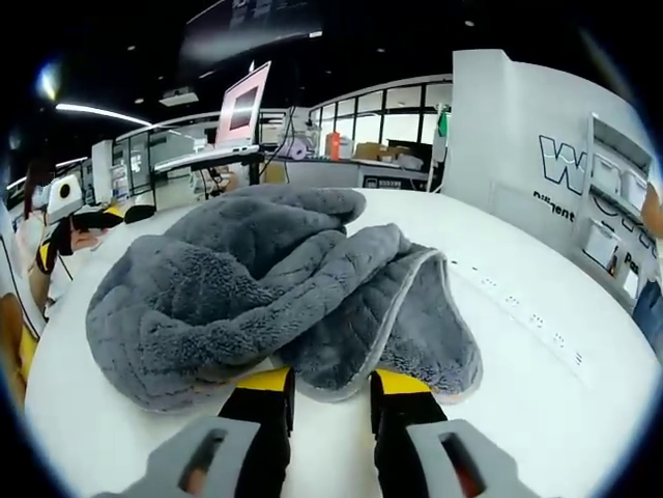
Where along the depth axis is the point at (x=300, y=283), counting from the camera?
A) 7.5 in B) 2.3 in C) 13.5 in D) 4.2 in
D)

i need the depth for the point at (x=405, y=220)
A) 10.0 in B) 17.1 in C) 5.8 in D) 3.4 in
B)

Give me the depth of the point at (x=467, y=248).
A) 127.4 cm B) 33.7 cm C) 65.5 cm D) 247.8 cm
B)

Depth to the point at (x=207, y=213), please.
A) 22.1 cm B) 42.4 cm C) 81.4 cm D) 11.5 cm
D)

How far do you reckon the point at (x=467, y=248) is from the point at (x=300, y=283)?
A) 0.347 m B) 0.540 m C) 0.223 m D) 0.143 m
A)

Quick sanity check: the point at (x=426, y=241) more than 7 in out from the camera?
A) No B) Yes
B)

